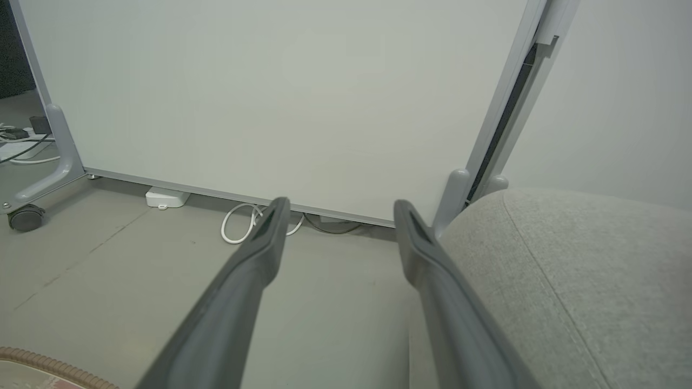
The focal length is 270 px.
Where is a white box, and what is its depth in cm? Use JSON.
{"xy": [164, 198], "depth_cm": 69.9}
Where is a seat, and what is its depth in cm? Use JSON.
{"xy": [568, 270], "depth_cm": 17.7}
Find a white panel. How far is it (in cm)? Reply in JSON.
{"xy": [270, 81], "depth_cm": 51.4}
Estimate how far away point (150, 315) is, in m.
0.455
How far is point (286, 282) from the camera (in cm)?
55.4
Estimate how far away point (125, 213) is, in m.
0.667
